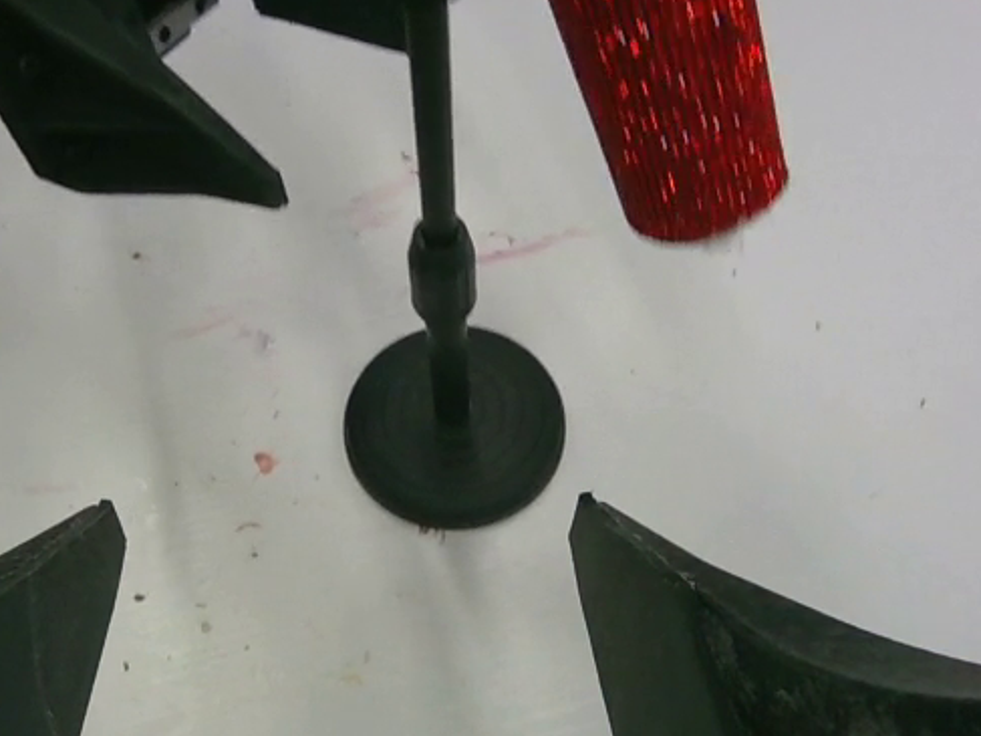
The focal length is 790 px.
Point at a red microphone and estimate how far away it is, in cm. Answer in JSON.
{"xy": [651, 5], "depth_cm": 15.6}
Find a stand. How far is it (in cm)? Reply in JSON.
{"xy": [456, 414], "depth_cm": 37.9}
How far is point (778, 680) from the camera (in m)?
0.07
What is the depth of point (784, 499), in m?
0.37
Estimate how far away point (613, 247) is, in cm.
44.3
